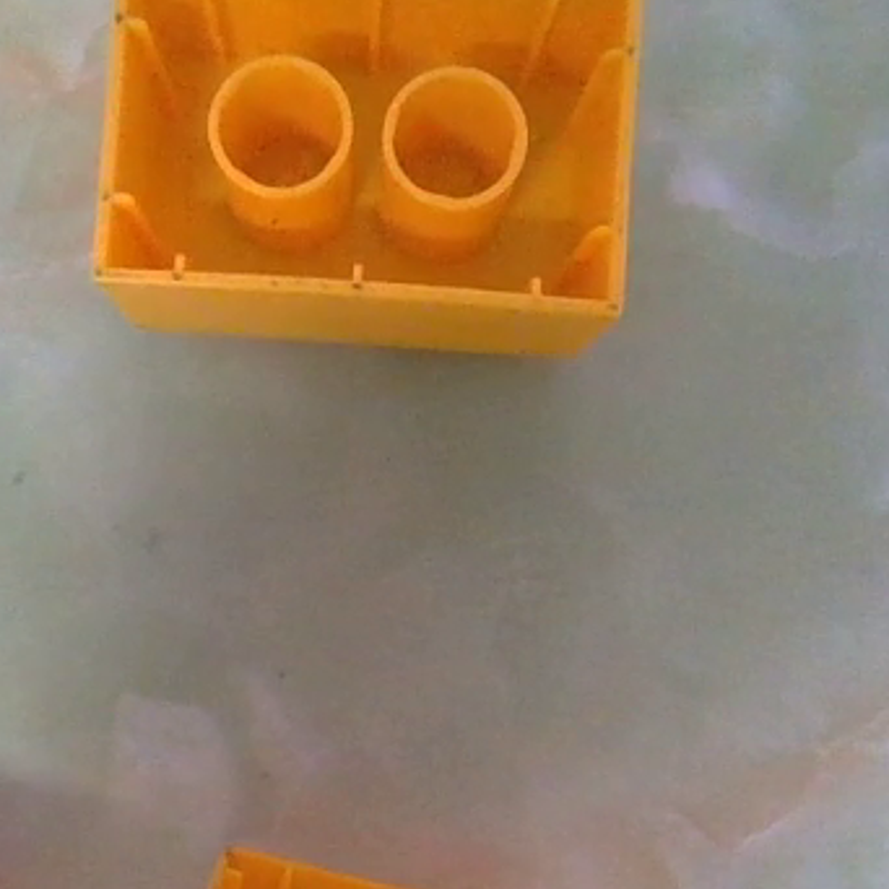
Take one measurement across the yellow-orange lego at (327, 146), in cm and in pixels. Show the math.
Physical size ≈ 4.7 cm
Opposite edges: (104, 133), (629, 165)
Size in pixels = √((629 - 104)² + (165 - 133)²) = 526 px
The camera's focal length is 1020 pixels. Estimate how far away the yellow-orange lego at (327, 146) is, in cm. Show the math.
Distance from the camera = focal length · physical size / size in pixels = 1020 · 4.7 / 526 = 9.1 cm
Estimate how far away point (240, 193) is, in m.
0.09
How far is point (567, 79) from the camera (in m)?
0.10
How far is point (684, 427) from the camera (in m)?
0.11
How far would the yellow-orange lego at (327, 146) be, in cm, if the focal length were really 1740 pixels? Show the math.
Distance from the camera = focal length · physical size / size in pixels = 1740 · 4.7 / 526 = 15.5 cm
